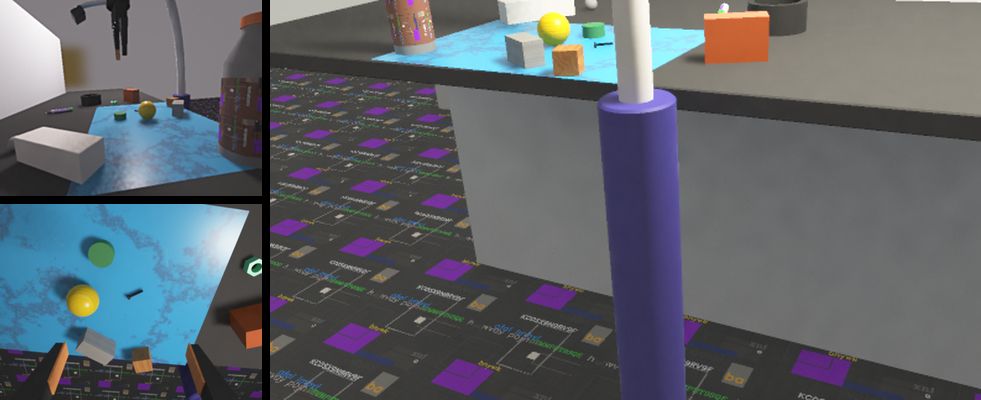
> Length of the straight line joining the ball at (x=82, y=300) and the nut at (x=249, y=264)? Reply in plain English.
I'd say 0.267 m.
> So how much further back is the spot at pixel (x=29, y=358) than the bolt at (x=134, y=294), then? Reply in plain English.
1.358 m, approximately.
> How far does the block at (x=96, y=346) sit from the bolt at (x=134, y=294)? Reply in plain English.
Best guess: 0.124 m.
